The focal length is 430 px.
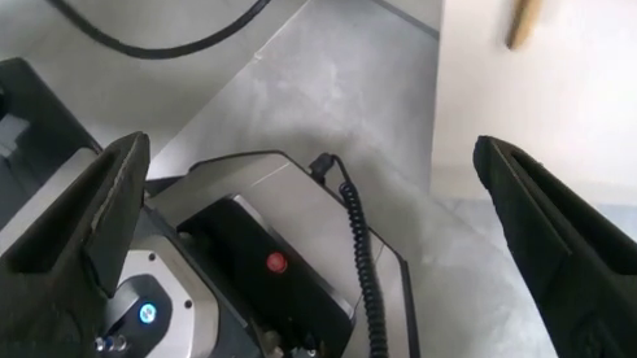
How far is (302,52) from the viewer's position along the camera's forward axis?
3.132 ft

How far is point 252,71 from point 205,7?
21.7cm

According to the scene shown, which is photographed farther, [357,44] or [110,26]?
[357,44]

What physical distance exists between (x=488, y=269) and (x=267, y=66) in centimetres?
61.3

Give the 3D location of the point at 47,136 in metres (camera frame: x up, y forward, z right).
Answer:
(0.053, 0.516, -0.345)

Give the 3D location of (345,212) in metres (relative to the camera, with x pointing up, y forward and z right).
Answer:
(-0.048, 0.635, 0.039)

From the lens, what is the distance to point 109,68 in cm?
73.5

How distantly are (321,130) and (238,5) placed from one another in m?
0.30

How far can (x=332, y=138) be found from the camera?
88.8 centimetres

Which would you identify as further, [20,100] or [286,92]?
[286,92]

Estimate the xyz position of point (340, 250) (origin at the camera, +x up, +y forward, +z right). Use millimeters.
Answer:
(-104, 629, 31)

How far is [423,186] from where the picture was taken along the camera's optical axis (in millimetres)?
815

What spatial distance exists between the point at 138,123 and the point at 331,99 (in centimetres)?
41.4

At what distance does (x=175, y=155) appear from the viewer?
3.234 feet

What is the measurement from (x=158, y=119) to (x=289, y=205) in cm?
43.3

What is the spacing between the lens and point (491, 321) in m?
0.73

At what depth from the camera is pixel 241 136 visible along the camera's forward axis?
0.95 m

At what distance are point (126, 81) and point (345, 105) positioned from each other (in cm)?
44.0

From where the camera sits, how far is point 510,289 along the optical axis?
2.413 ft

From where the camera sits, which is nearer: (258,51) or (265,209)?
(265,209)

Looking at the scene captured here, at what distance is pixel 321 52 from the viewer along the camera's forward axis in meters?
0.94
